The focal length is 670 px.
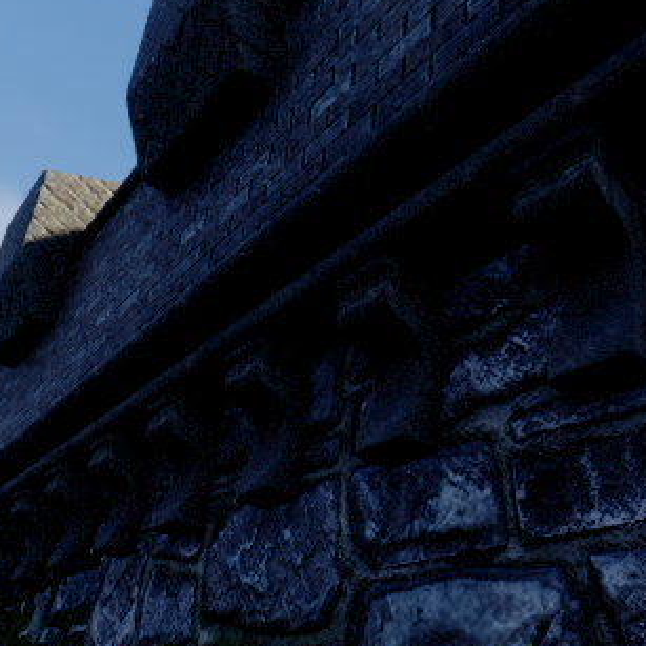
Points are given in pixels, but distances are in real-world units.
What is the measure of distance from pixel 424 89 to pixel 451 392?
4.29 feet

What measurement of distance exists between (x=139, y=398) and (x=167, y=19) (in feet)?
8.92

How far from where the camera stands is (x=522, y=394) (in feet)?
8.37

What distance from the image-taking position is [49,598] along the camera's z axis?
5.95 m

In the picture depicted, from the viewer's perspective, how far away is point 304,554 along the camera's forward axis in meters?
3.24

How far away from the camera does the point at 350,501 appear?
3123 mm

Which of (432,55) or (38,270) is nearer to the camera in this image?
(432,55)

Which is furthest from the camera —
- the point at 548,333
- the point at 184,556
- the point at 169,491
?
the point at 169,491

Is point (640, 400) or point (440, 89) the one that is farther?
point (440, 89)

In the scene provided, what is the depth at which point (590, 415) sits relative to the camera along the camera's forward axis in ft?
7.42

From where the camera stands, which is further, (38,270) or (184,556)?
(38,270)

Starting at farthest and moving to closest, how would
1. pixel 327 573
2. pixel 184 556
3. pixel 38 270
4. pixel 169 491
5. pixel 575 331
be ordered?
pixel 38 270
pixel 169 491
pixel 184 556
pixel 327 573
pixel 575 331

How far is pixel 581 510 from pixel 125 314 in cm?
415

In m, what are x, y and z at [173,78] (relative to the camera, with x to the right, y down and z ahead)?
(-0.98, -1.59, 5.08)

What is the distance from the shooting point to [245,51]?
4.58 metres

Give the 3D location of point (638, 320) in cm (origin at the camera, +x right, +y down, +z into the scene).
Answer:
(101, 0, 210)

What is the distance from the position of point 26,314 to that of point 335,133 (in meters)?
4.82

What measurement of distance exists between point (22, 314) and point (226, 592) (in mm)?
4697

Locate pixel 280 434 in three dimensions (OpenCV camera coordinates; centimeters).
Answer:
(-22, 62, 362)

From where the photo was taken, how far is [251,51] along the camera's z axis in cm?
461

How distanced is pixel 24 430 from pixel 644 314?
587cm

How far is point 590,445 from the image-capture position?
2.21m

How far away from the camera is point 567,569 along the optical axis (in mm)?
2064
